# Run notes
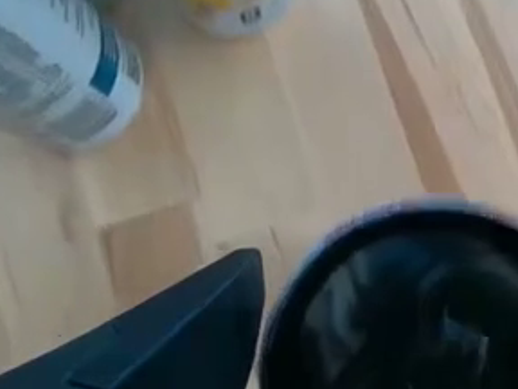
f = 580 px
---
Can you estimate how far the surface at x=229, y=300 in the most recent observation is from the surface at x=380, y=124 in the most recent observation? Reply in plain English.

Straight-line distance, the surface at x=380, y=124 in the most recent observation to the surface at x=229, y=300 in the most recent observation: 0.171 m.

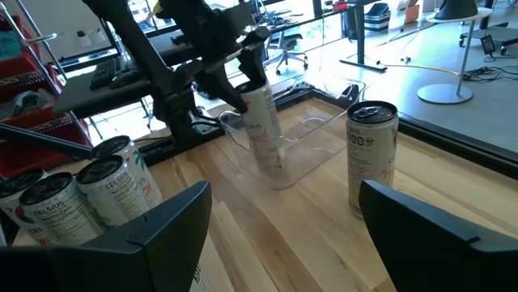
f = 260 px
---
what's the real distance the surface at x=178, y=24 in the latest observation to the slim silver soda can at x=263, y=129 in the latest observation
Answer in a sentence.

distance from the surface at x=178, y=24 in the latest observation to the slim silver soda can at x=263, y=129 in the latest observation is roughly 0.199 m

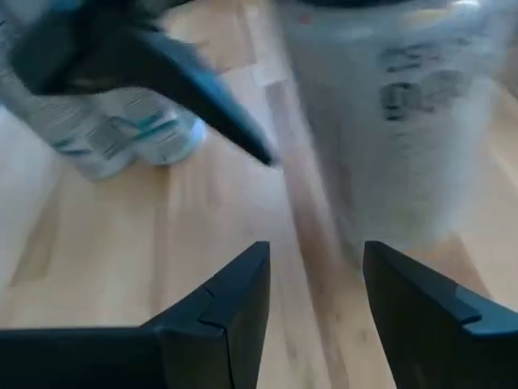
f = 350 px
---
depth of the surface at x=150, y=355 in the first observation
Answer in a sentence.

The camera is separated from the surface at x=150, y=355 in the first observation by 0.071 m.

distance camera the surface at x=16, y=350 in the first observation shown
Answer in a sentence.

The surface at x=16, y=350 in the first observation shown appears at a camera distance of 0.259 m.

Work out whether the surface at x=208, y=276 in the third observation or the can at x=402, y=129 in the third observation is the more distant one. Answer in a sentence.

Between the surface at x=208, y=276 in the third observation and the can at x=402, y=129 in the third observation, the more distant from the lens is the surface at x=208, y=276 in the third observation.

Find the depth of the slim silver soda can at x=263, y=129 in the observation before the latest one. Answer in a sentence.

From the lens, the slim silver soda can at x=263, y=129 in the observation before the latest one is about 0.413 m away.

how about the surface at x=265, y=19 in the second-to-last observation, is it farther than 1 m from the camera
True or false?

True.

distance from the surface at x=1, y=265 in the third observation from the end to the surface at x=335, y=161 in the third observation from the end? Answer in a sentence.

In the real scene, the surface at x=1, y=265 in the third observation from the end and the surface at x=335, y=161 in the third observation from the end are separated by 0.141 m, point to point.

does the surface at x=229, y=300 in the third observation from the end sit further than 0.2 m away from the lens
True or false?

False.

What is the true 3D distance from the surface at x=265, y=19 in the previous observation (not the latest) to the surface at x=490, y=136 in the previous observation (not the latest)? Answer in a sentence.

The segment joining the surface at x=265, y=19 in the previous observation (not the latest) and the surface at x=490, y=136 in the previous observation (not the latest) has a length of 2.018 m.

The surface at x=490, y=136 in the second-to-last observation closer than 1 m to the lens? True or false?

False.

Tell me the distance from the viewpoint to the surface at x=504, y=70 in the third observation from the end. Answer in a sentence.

The range from the camera to the surface at x=504, y=70 in the third observation from the end is 0.241 m.

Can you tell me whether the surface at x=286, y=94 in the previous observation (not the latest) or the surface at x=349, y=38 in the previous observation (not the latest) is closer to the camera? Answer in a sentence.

In the depth comparison of the surface at x=286, y=94 in the previous observation (not the latest) and the surface at x=349, y=38 in the previous observation (not the latest), the closer one is the surface at x=286, y=94 in the previous observation (not the latest).

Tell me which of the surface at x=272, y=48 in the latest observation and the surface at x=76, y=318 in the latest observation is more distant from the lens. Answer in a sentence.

Of the surface at x=272, y=48 in the latest observation and the surface at x=76, y=318 in the latest observation, the more distant from the viewpoint is the surface at x=272, y=48 in the latest observation.

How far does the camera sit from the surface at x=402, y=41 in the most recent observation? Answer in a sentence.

The z-distance from the camera to the surface at x=402, y=41 in the most recent observation is 0.090 m.

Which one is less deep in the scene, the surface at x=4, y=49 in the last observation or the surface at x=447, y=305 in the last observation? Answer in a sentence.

Of the surface at x=447, y=305 in the last observation and the surface at x=4, y=49 in the last observation, the one nearer the lens is the surface at x=447, y=305 in the last observation.

